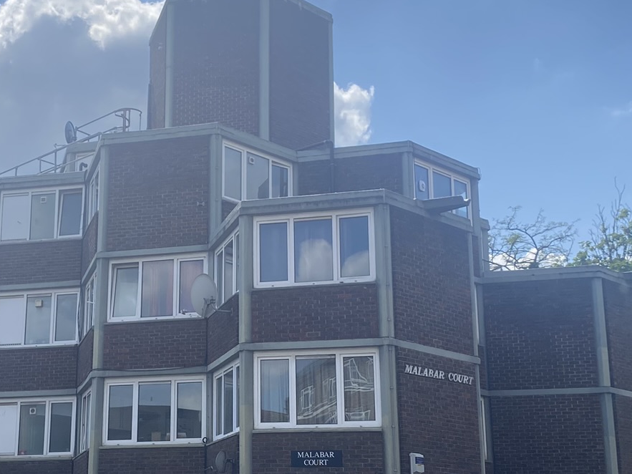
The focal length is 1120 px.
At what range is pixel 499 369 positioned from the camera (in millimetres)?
28795

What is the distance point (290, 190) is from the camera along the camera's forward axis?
95.5 ft

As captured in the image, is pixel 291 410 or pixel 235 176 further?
pixel 235 176

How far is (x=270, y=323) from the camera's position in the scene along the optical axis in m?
22.8

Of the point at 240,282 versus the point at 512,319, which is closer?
the point at 240,282

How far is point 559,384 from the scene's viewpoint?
28.4 metres

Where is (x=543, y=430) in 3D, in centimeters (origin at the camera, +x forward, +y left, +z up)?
(2813, -554, -476)

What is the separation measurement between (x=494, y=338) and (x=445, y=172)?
15.8 ft

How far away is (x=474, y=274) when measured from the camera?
85.8 feet

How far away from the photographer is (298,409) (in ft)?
73.5

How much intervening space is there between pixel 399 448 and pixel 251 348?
356 centimetres

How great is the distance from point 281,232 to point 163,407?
5462mm

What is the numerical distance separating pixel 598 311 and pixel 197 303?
10.1 metres

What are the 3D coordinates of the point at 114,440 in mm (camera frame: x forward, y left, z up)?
(25968, 4730, -4801)

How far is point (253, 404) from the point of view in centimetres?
2250

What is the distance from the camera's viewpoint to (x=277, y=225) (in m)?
23.5

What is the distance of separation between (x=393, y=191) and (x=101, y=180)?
721 cm

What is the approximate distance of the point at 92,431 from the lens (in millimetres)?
25933

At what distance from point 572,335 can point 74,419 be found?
1286 cm

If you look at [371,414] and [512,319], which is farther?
[512,319]

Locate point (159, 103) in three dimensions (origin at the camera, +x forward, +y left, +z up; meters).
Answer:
(32.48, 4.57, 3.89)
